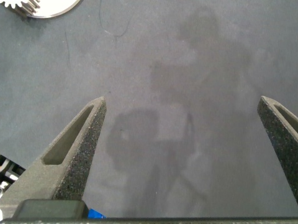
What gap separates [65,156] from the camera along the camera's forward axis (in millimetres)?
90

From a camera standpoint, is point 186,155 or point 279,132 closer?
point 279,132

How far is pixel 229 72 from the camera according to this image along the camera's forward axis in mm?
304

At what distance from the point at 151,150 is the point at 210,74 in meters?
0.147

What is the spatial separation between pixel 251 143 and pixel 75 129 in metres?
0.291

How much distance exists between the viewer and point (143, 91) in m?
0.300

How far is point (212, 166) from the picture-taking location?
0.307 metres

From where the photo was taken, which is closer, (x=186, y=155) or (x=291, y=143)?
(x=291, y=143)

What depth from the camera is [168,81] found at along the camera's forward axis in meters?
0.301

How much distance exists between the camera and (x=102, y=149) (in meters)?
0.302

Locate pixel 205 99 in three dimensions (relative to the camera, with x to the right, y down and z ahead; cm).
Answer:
(8.7, -1.9, 30.4)

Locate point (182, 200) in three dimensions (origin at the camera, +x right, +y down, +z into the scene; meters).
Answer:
(0.052, 0.137, 0.307)

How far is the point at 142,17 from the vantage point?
11.68 inches

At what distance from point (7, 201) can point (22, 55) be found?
11.15 inches

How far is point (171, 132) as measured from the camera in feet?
0.997

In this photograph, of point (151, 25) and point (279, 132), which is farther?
point (151, 25)

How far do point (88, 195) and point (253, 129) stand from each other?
0.271m
